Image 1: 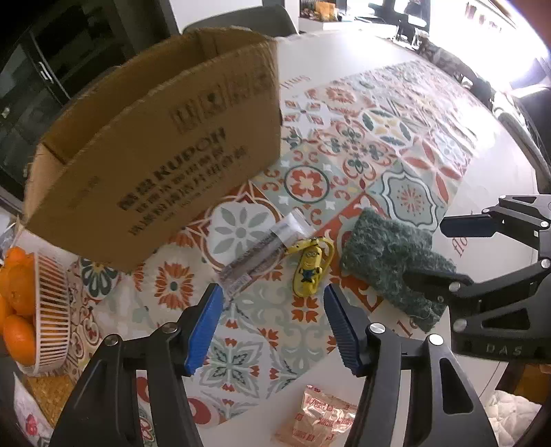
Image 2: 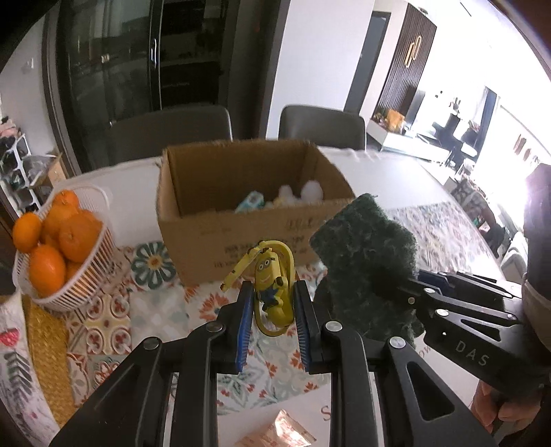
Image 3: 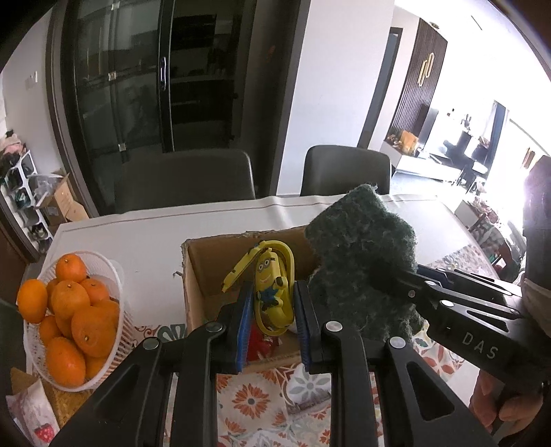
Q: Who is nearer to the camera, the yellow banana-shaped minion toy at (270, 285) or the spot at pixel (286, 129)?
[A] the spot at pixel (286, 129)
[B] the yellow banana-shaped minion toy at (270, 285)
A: B
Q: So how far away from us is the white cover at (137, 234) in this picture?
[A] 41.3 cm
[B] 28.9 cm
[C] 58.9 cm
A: A
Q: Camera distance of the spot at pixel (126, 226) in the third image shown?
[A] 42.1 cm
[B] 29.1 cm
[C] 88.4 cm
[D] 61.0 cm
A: A
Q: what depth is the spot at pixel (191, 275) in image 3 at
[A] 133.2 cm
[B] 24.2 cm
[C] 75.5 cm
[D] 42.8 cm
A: B
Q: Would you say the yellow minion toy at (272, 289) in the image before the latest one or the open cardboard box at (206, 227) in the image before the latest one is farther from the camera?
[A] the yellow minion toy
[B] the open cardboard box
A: B
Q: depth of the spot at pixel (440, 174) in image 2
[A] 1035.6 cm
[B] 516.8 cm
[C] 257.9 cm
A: C
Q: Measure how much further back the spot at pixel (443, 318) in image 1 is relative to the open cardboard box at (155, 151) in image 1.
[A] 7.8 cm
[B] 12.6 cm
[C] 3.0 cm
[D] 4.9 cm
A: D
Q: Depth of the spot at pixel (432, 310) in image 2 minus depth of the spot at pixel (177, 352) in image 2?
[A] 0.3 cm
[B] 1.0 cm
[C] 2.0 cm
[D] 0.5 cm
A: C
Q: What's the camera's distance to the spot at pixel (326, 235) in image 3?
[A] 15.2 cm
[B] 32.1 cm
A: A
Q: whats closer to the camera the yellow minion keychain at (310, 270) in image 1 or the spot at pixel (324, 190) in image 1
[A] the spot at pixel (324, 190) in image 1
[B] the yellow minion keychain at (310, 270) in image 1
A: B
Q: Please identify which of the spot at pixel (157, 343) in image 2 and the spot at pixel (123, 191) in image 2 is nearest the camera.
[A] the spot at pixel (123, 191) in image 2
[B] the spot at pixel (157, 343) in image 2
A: B
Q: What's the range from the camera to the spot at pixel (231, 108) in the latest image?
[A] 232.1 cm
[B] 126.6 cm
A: B
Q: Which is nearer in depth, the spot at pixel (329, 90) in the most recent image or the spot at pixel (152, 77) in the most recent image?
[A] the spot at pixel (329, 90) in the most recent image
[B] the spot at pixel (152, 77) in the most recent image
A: B
